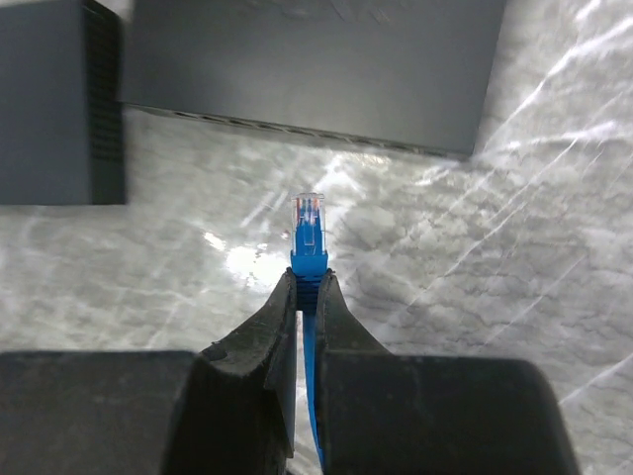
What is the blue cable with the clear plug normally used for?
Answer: Connecting devices to a network
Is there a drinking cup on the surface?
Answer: No, there isn't.
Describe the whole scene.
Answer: A dark gripper holds a blue cable with a clear plug on its end. Below it is a shiny grey surface with white marble-like veins. Two dark box-shaped objects sit on that surface, near the top and upper left of the view.
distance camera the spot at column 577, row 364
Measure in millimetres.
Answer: 163
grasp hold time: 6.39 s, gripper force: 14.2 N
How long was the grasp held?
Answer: 6.39 s
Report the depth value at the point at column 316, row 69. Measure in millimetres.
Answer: 157
